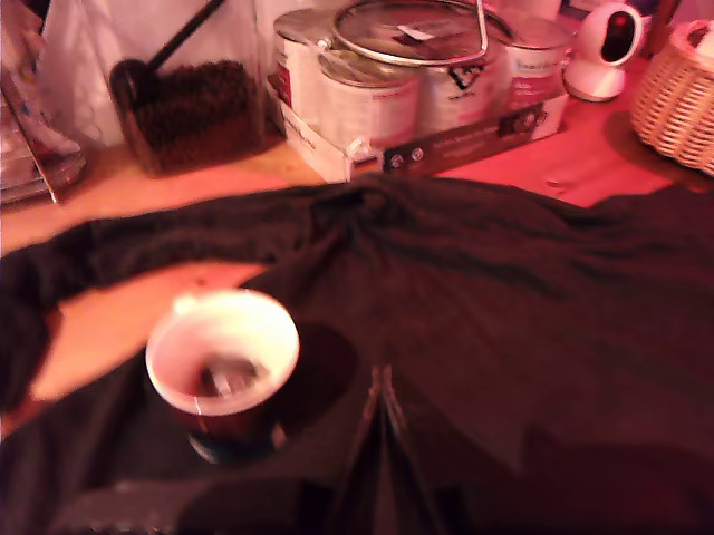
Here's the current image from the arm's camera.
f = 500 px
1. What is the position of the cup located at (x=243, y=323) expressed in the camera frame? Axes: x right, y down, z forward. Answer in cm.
(-7.3, 3.2, 31.7)
